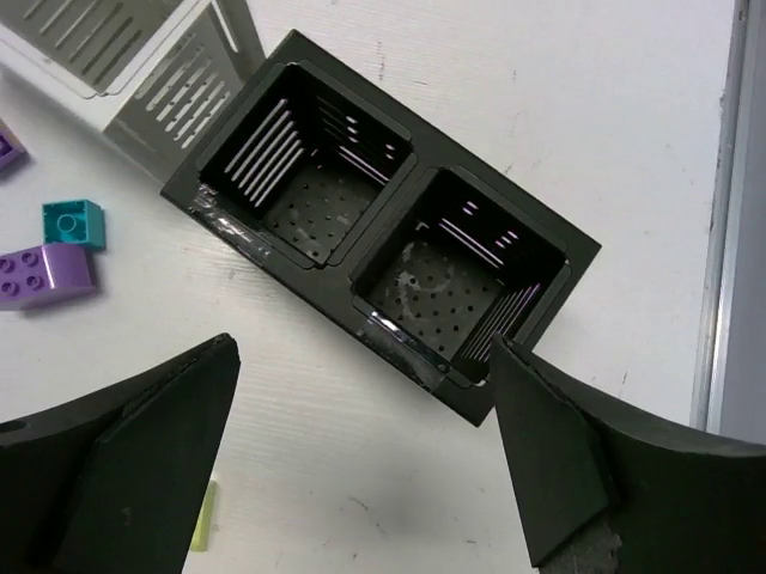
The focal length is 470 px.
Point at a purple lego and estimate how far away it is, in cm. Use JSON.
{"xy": [41, 275], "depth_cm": 30.5}
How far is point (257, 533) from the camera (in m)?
0.329
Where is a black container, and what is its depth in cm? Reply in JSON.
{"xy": [429, 256], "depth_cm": 33.3}
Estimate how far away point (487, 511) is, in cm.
33.4
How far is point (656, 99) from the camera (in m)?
0.371
